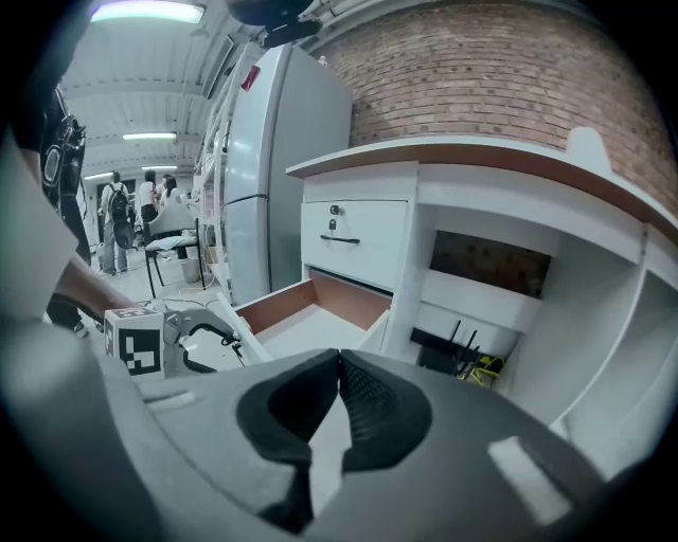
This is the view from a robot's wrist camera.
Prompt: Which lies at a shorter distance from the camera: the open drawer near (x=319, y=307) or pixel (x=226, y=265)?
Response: open drawer near (x=319, y=307)

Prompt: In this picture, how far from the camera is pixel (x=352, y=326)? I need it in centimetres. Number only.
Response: 45.1

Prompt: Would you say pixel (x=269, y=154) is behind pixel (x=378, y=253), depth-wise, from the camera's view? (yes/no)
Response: Yes

